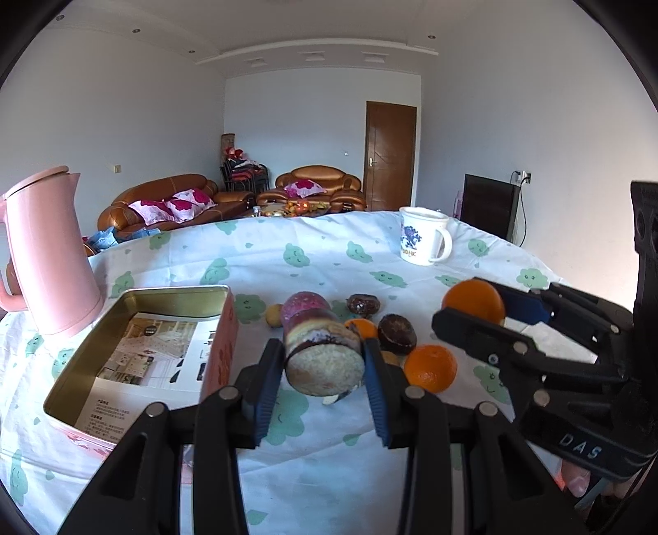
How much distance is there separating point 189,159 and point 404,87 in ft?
12.467

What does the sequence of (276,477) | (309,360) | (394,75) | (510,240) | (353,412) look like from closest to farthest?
(309,360), (276,477), (353,412), (510,240), (394,75)

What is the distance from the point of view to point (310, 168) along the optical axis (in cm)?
377.8

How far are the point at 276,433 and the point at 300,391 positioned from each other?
80mm

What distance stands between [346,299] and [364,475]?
9.09 inches

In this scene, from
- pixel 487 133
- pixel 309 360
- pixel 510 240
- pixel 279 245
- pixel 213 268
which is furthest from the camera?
pixel 487 133

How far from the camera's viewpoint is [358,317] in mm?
298

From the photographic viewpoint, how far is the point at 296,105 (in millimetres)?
3604

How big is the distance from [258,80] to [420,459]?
5.155 meters

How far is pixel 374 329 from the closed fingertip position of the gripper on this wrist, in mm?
120

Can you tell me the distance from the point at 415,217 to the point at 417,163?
13.904 feet

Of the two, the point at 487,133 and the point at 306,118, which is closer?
the point at 487,133

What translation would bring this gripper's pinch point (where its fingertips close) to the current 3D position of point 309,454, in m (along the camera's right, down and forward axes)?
(-0.009, 0.086, 0.015)

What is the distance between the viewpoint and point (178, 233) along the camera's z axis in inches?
16.06

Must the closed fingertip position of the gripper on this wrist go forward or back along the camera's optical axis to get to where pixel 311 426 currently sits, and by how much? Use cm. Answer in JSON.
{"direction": "forward", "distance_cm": 3.7}

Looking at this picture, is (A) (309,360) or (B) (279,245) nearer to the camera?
(A) (309,360)

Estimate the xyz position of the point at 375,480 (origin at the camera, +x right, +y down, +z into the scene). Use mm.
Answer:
(36, 133, 126)

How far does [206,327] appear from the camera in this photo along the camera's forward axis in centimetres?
26.6

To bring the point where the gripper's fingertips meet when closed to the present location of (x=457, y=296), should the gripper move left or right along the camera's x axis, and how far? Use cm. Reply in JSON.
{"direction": "right", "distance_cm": 7.1}

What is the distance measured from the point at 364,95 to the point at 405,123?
867mm

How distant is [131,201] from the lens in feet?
6.385

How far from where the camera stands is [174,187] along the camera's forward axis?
2.596 m

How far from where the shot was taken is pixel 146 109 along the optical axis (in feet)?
6.484

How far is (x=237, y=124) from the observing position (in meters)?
3.829

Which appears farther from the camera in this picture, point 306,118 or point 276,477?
point 306,118

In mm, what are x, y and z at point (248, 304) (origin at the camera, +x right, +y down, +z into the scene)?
(-95, 29, 315)

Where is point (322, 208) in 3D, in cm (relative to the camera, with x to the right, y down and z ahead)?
(0.2, -74.8, 249.2)
